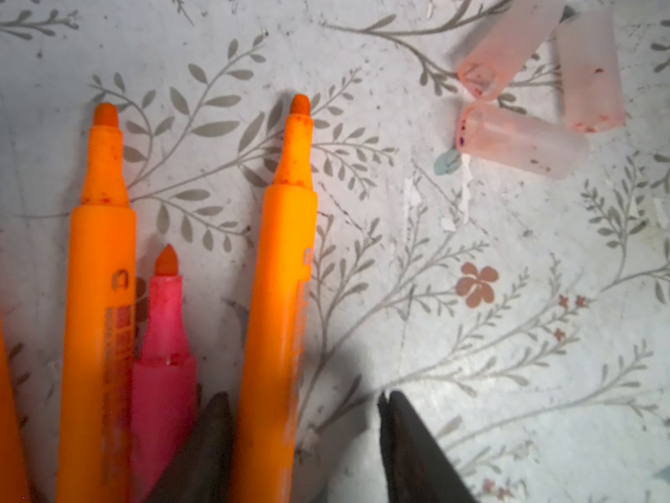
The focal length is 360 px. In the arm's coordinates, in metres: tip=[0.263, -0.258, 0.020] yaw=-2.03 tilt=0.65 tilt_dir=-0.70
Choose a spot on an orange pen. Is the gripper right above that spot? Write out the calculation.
Orange pen: pixel (265, 436)
Spot straight below the gripper: (304, 403)
Error right in the image ≈ -0.011 m
Error up in the image ≈ -0.001 m
Image right, in the arm's axes = (cos(yaw), sin(yaw)) = (cos(-2.03), sin(-2.03)) = (-0.443, -0.896)
Image up, in the arm's axes = (-sin(yaw), cos(yaw)) = (0.896, -0.443)
Move = error right × image right + error up × image up = -0.011 × (-0.443, -0.896) + (-0.001) × (0.896, -0.443) = (0.004, 0.010) m
Goal = tip + move = (0.263, -0.258) + (0.004, 0.010) = (0.267, -0.248) m
Length of the move = √(0.004² + 0.010²) = 0.011 m
Lined up (within 0.02 m)? 0.011 < 0.02, so yes
